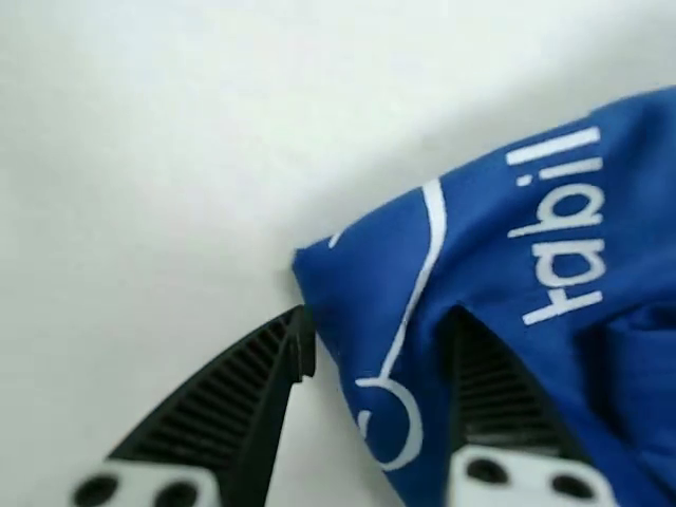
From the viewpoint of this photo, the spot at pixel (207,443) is 3.2 inches away.
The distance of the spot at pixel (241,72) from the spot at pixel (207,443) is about 3.2 inches.
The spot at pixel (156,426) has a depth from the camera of 3.3 inches.
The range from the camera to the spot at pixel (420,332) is 4.6 inches.
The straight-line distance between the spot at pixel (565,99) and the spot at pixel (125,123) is 4.1 inches.
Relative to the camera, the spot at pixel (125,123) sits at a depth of 4.6 inches.
